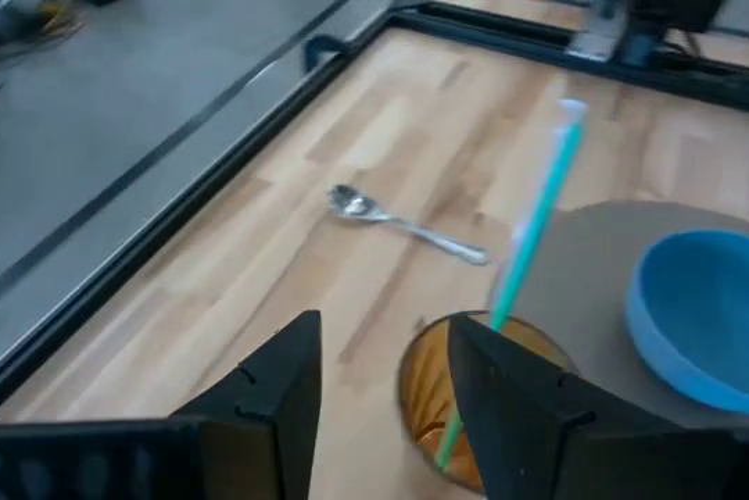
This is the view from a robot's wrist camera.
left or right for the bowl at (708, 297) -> Right.
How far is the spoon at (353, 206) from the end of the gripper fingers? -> 376 millimeters.
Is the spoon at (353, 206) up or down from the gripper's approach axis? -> Down.
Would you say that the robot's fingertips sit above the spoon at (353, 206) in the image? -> No.
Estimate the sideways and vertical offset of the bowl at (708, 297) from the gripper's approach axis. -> Right by 303 millimeters; down by 113 millimeters.
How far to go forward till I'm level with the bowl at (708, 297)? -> 257 millimeters.
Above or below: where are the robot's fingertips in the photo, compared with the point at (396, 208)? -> Below.
